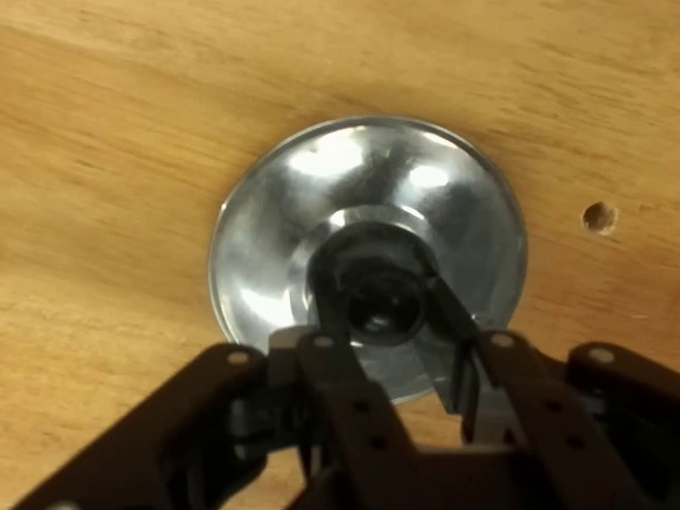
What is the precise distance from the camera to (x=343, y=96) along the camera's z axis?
0.166 m

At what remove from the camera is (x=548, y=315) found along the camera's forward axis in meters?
0.199

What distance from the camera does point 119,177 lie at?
16.9cm

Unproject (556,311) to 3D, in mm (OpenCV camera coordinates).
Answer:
(70, 19, 199)

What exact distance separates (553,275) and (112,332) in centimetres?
14.4

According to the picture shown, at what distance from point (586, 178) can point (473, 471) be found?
11.7cm

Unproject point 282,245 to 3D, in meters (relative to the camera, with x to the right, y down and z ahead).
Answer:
(-0.017, -0.003, 0.171)

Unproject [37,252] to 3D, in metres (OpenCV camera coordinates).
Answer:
(-0.095, -0.001, 0.175)

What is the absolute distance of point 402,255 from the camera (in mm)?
163

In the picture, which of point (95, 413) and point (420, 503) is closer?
point (420, 503)

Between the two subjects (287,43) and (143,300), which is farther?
(143,300)

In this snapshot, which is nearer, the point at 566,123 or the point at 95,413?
the point at 566,123

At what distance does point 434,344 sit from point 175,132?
94 millimetres

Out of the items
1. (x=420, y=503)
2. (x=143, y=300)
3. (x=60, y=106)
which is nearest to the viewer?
(x=420, y=503)

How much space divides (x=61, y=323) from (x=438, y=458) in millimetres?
140

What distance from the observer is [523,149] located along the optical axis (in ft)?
0.581

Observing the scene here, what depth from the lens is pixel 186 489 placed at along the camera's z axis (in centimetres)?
9.6

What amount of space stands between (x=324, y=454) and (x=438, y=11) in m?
0.121

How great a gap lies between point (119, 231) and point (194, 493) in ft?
0.325

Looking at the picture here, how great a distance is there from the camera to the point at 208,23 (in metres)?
0.156

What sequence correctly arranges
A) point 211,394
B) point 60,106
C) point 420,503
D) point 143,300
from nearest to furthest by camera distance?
point 420,503 < point 211,394 < point 60,106 < point 143,300

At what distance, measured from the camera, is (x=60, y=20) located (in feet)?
0.497

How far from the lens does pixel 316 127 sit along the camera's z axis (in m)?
0.164
